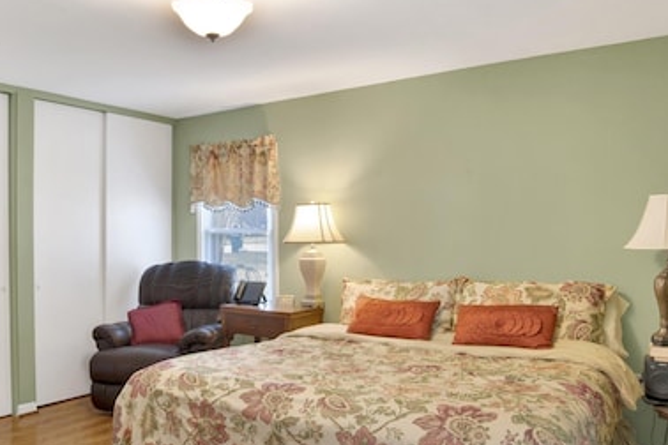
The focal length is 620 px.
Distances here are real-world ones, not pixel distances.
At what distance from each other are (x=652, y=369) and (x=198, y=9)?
9.44 ft

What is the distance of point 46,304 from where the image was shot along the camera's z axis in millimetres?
4537

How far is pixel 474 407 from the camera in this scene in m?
2.27

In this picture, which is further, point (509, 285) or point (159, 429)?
point (509, 285)

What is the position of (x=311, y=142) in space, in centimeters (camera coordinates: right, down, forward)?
(-19, -64, 493)

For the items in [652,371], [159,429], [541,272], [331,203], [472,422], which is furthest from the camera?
[331,203]

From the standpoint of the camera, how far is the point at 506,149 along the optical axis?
13.8 ft

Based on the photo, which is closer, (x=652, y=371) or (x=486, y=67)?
(x=652, y=371)

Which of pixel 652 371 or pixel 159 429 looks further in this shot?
pixel 652 371

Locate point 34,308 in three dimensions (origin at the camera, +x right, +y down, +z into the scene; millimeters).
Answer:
(-2277, 651, 4428)

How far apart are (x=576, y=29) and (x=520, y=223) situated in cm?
120

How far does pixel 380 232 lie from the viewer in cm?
462

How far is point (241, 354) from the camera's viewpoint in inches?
126

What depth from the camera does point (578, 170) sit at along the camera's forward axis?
3981 millimetres

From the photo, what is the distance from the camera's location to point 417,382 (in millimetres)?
2682

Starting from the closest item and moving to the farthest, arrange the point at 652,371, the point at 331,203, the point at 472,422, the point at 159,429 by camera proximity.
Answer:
the point at 472,422 → the point at 159,429 → the point at 652,371 → the point at 331,203

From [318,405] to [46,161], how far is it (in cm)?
330

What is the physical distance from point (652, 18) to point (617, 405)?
1.99m

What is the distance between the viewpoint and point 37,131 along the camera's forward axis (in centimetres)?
451

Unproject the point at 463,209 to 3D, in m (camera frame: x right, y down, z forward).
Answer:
(0.86, -0.09, 4.32)

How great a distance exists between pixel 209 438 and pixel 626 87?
3.08m

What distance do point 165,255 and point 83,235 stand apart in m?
0.90

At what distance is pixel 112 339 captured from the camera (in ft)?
14.4
